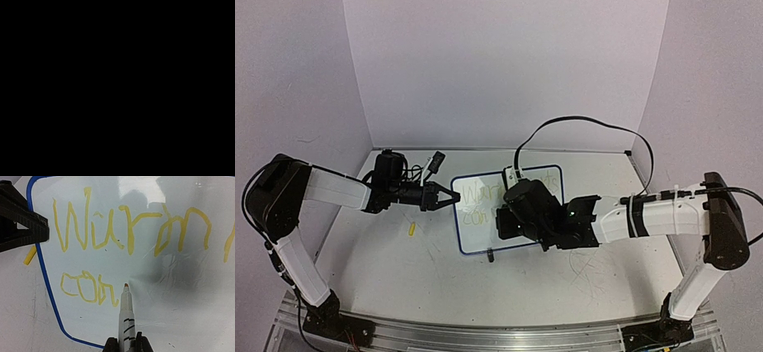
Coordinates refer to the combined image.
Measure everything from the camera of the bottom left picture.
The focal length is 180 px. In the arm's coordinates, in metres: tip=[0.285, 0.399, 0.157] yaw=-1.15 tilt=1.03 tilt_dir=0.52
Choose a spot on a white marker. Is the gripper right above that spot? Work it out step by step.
White marker: at (125, 322)
Going straight down, the gripper lands at: (147, 349)
Offset right in the picture ≈ -0.003 m
Offset up in the picture ≈ 0.015 m
Picture right, in the arm's axes = (cos(yaw), sin(yaw)) = (cos(-1.15), sin(-1.15)) = (0.408, -0.913)
Picture up, in the arm's axes = (-sin(yaw), cos(yaw)) = (0.913, 0.408)
Move = offset right * picture right + offset up * picture up = -0.003 * (0.408, -0.913) + 0.015 * (0.913, 0.408) = (0.012, 0.009) m
New position = tip + move = (0.285, 0.399) + (0.012, 0.009) = (0.297, 0.408) m
Distance to move = sqrt(0.012^2 + 0.009^2) = 0.015 m
Lined up (within 0.02 m)? 0.015 < 0.02, so yes
